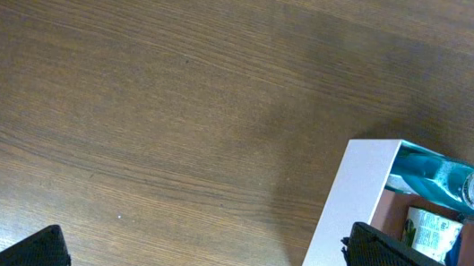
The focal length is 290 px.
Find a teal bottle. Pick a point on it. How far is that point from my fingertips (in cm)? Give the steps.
Where the fingertips would meet: at (206, 239), depth ≈ 9.5 cm
Teal bottle: at (435, 176), depth ≈ 23.2 cm
Ahead = object depth - fingertip depth = 23.2 - 9.5 = 13.7 cm
Right of the fingertips ≈ 18.3 cm
Down from the fingertips ≈ -0.1 cm
Total distance = √(ahead² + right² + down²) = √(13.7² + 18.3² + (-0.1)²) = 22.9 cm
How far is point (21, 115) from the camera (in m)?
0.35
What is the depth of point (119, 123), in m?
0.35
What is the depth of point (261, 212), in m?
0.36
